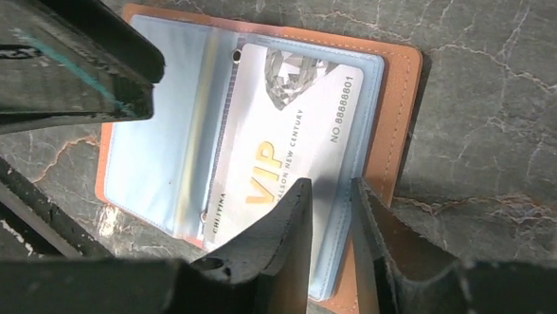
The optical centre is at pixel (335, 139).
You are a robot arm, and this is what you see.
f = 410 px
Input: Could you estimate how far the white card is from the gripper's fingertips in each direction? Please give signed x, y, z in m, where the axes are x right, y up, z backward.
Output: (-0.014, 0.036, -0.013)
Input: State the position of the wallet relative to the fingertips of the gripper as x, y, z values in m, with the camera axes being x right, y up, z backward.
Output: (0.025, 0.047, 0.001)
